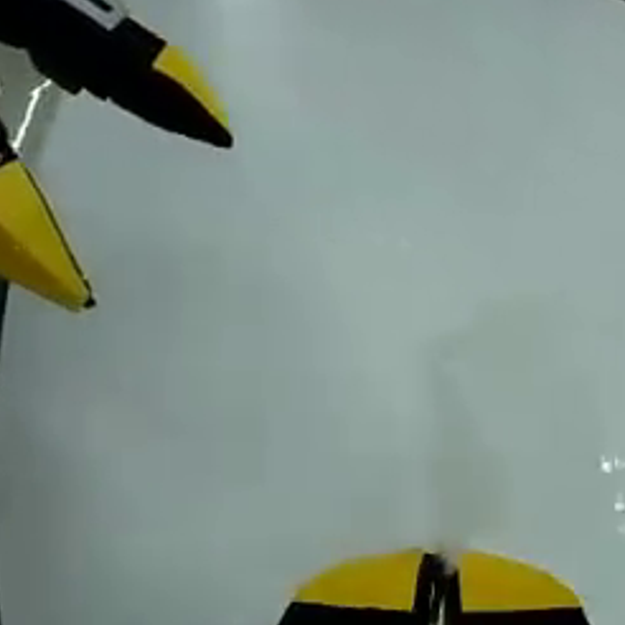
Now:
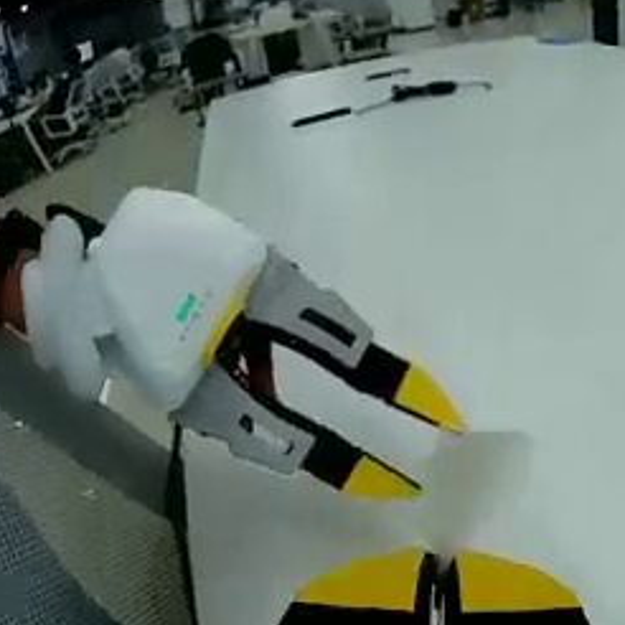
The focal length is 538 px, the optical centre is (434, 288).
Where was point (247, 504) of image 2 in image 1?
[80, 338]
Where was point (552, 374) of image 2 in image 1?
[461, 241]
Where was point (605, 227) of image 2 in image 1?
[534, 116]
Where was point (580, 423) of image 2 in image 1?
[489, 298]
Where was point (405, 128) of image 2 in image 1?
out of view
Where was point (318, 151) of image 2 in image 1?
out of view
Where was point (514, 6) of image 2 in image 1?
out of view
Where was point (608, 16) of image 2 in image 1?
out of view
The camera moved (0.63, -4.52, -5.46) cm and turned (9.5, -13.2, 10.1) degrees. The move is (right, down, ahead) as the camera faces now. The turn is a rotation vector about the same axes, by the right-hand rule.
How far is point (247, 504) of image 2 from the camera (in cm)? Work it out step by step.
Same point in image 1: (80, 338)
Lens distortion: too large to triangulate
Depth by eye ≈ 29.9 cm
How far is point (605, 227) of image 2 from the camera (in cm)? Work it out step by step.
Same point in image 1: (534, 116)
Lens distortion: too large to triangulate
Depth by eye ≈ 53.1 cm
